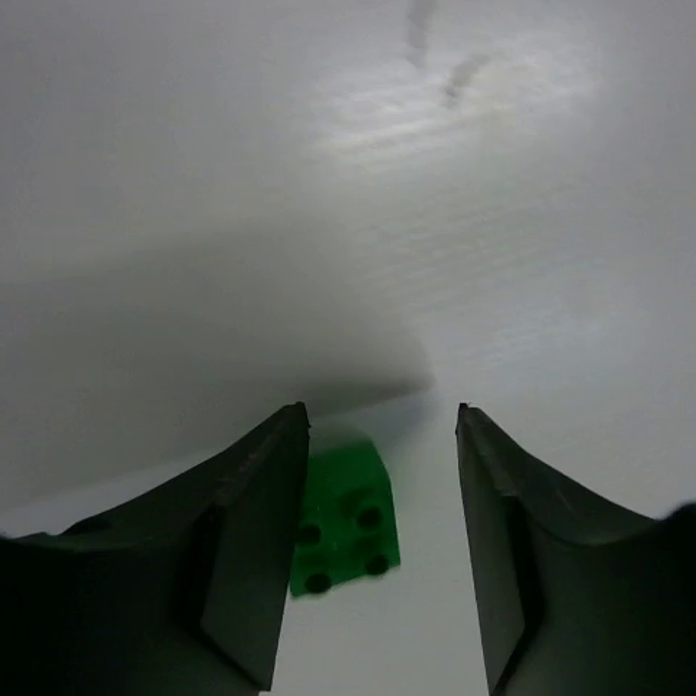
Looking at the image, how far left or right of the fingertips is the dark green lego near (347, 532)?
Left 8 millimeters.

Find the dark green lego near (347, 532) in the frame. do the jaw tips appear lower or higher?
Higher.

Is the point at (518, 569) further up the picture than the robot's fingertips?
No.

